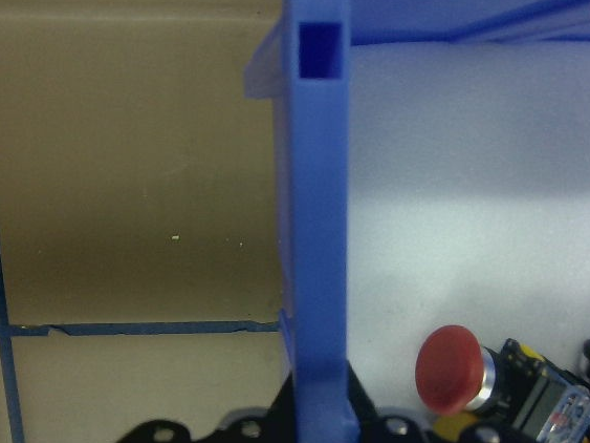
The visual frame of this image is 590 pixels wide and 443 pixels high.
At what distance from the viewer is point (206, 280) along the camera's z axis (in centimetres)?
38.2

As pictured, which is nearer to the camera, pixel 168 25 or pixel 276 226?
pixel 168 25

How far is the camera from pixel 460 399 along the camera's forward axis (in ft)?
0.754

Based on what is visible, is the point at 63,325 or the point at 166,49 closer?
the point at 166,49

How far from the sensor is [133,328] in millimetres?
387

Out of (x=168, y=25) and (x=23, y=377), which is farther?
(x=23, y=377)

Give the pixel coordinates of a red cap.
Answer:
[455, 367]

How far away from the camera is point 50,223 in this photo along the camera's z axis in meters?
0.363

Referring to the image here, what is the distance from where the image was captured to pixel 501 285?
0.835 feet

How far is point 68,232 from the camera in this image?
36.6 centimetres

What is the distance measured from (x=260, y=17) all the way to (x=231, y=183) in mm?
121

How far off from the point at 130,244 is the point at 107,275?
3.2 cm

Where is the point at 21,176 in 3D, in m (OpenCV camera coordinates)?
(-0.202, -0.033, 0.354)

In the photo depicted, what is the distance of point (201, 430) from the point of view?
0.412m

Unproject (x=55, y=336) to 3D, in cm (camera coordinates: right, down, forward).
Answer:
(-19.1, 9.1, 38.4)

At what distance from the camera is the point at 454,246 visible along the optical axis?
0.810 feet

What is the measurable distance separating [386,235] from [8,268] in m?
0.295

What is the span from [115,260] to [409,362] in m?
0.234
